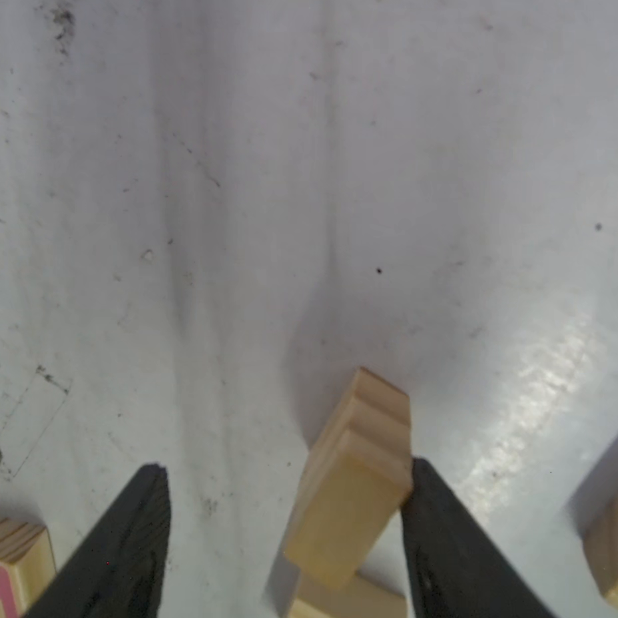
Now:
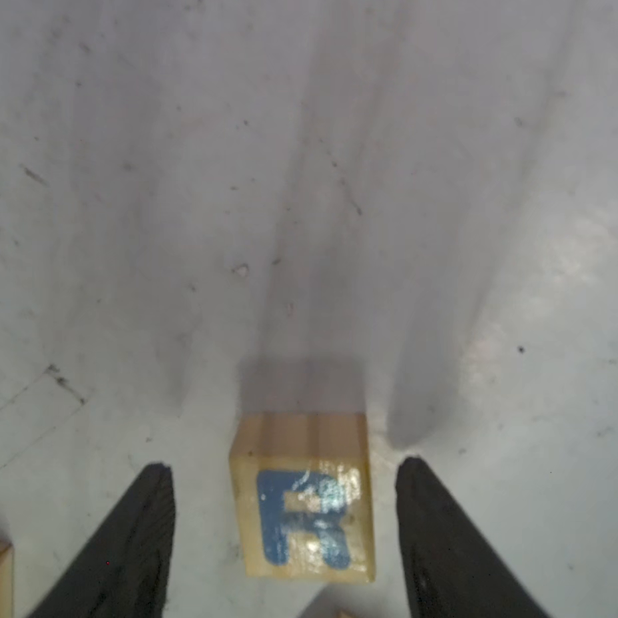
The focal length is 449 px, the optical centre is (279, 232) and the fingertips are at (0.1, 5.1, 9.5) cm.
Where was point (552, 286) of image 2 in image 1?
[387, 208]
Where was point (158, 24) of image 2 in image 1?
[45, 81]
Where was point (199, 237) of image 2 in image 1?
[111, 235]
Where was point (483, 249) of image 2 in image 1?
[321, 190]
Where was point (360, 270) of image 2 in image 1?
[232, 232]
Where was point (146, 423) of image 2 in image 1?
[114, 401]
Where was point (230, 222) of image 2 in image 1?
[130, 218]
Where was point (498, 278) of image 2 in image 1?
[340, 212]
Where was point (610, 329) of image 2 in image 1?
[450, 235]
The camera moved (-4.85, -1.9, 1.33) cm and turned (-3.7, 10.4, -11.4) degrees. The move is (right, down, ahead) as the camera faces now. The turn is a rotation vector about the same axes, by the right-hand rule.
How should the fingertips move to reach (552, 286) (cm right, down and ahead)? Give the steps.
Same point in image 1: (387, 208)
Lens distortion: small
Corrected for the turn = (387, 208) rotated by (3.7, -10.4, 11.4) degrees = (310, 193)
Disparity in x = 310 - 552 = -242 px
Pixels from centre = 310 - 279 = 31 px
Depth = (focal length * move right - pixels from centre * move ahead) / disparity = (449 * (-4.85) - 31 * 1.33) / (-242) = (-2177.65 - 41.23) / (-242) = -2218.88 / (-242) = 9.2 cm
Right of the camera = (x - centre x) * depth / focal length = (552 - 279) * 9.2 / 449 = 5.6 cm
Down from the camera = (y - centre y) * depth / focal length = (286 - 232) * 9.2 / 449 = 1.1 cm
From the fingertips = (right, down, depth) - fingertips = (5.6, 1.1, 9.2) - (0.1, 5.1, 9.5) = (5.5, -4.0, -0.3) cm
Between the fingers? no
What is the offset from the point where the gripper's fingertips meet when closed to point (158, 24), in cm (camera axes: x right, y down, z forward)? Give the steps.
Same point in image 1: (45, 81)
Lens distortion: small
Corrected for the turn = (45, 81) rotated by (3.7, -10.4, 11.4) degrees = (-35, -31)
Disparity in x = -35 - 158 = -193 px
Pixels from centre = -35 - 279 = -314 px
Depth = (focal length * move right - pixels from centre * move ahead) / disparity = (449 * (-4.85) - (-314) * 1.33) / (-193) = (-2177.65 - (-417.62)) / (-193) = -1760.03 / (-193) = 9.1 cm
Right of the camera: about -2.5 cm
Down from the camera: about -3.9 cm
From the fingertips = (right, down, depth) - fingertips = (-2.5, -3.9, 9.1) - (0.1, 5.1, 9.5) = (-2.6, -9.0, -0.4) cm
Between the fingers? no
